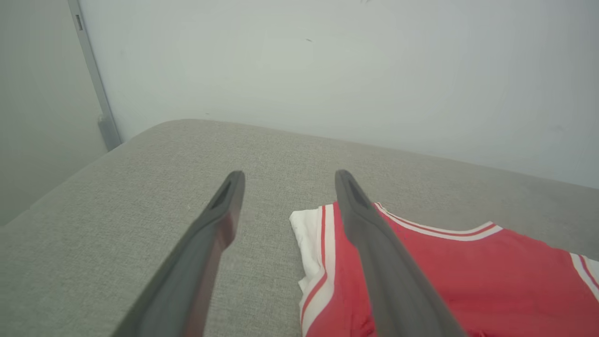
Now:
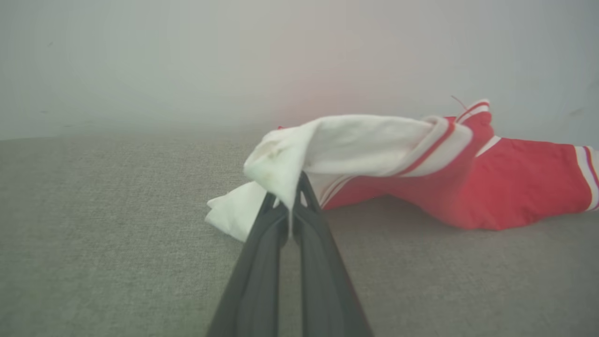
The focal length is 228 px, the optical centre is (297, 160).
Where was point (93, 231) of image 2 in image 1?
[249, 149]
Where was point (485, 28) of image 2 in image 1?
[476, 72]
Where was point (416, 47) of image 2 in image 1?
[426, 85]
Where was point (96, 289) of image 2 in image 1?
[255, 163]
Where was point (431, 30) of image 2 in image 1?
[435, 74]
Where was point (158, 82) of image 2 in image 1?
[263, 101]
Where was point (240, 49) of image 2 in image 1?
[313, 84]
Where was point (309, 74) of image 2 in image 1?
[353, 100]
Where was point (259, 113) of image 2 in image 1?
[319, 124]
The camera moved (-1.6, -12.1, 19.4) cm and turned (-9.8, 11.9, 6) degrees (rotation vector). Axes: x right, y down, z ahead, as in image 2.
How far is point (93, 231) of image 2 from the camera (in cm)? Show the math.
Match in image 1: (249, 149)
Lens distortion: too large to triangulate
Depth by eye ≈ 15.7 cm
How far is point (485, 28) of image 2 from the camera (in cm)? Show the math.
Match in image 1: (476, 72)
Lens distortion: too large to triangulate
Depth by eye ≈ 33.0 cm
